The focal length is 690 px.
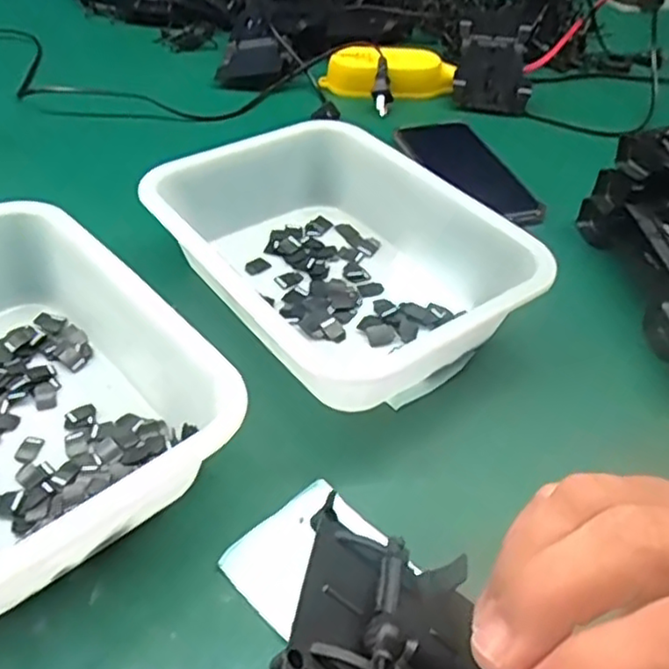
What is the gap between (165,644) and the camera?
0.30m

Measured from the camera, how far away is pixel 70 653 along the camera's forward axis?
0.30 meters

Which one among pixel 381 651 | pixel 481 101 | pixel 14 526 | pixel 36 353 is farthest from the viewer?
pixel 481 101

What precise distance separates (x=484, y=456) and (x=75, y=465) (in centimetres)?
23.0

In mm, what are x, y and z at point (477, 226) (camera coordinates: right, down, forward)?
(95, -72, 458)

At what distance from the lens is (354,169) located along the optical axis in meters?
0.53

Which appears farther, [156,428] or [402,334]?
[402,334]

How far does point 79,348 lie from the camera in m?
0.43

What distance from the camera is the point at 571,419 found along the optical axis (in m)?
0.43

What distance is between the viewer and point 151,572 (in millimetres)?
329

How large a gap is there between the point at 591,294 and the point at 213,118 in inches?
15.74

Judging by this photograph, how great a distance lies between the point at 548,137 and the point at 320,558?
59.4 centimetres

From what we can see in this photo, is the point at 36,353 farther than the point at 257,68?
No

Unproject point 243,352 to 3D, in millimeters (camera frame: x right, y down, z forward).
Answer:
(-53, 11, 403)

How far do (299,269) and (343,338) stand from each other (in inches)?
3.02

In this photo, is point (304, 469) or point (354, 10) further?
point (354, 10)

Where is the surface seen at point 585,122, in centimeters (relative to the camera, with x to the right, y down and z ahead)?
(25.9, -21.9, 70.8)

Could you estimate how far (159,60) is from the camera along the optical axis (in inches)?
30.56

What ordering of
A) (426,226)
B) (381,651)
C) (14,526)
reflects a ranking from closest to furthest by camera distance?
(381,651), (14,526), (426,226)

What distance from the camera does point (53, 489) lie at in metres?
0.35

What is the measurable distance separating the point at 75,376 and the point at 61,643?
163 mm

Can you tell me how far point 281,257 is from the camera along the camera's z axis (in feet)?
1.68

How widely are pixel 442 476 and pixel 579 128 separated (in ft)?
1.52
